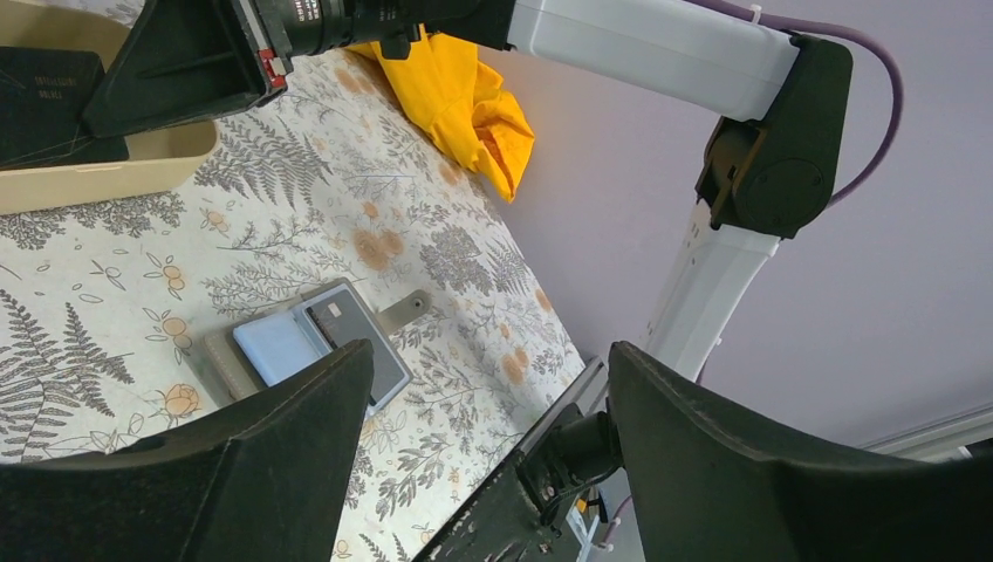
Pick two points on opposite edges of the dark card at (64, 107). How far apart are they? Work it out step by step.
Physical size ~ 5.9 cm
Edge pixels: (64, 50), (64, 164)
Size in pixels = 164 - 50 = 114 px
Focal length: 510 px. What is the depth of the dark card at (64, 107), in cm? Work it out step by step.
Depth = focal length * physical size / size in pixels = 510 * 5.9 / 114 = 26.4 cm
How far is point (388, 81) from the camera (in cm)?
72.5
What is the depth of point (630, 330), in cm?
84.7
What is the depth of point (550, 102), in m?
0.845
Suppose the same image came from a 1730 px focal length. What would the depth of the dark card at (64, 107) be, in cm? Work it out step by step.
Depth = focal length * physical size / size in pixels = 1730 * 5.9 / 114 = 89.5 cm
